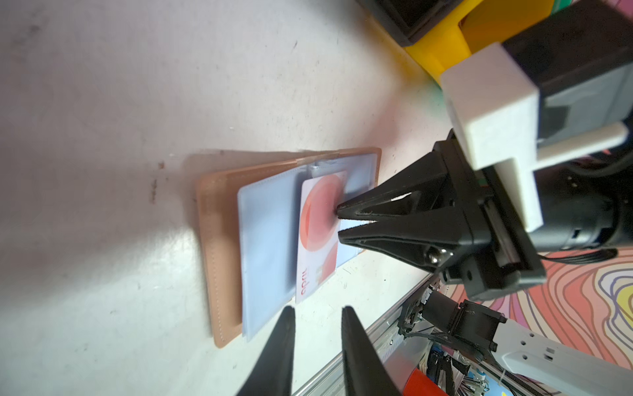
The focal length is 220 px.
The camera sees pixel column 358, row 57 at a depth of 15.0 cm.
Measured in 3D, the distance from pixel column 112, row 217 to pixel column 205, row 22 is 8.2 cm.
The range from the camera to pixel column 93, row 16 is 7.0 cm.
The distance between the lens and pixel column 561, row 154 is 8.0 cm.
